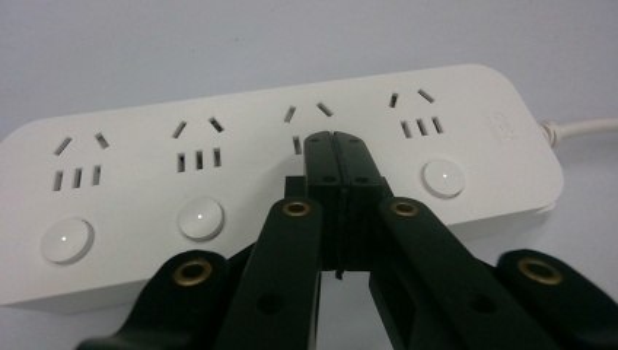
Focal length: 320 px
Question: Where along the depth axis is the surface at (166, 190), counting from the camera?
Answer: 10.8 cm.

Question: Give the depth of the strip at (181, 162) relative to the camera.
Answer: 11.5 cm.

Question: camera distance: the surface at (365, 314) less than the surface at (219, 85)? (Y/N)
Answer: Y.

